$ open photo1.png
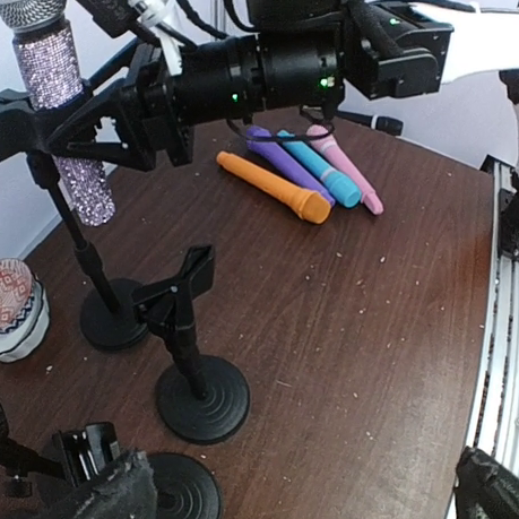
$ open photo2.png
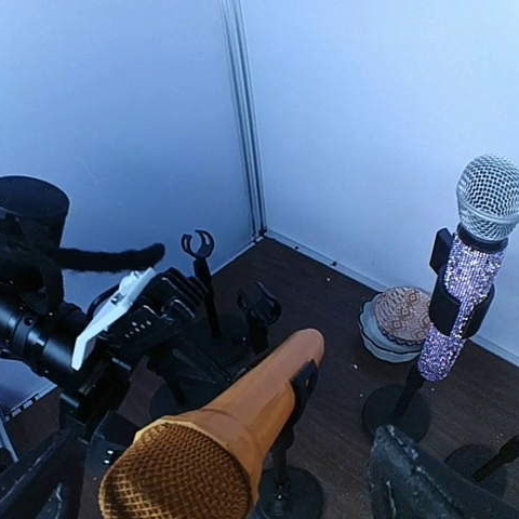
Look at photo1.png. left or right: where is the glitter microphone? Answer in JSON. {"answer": "left"}
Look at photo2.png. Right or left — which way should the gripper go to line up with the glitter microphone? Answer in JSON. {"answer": "right"}
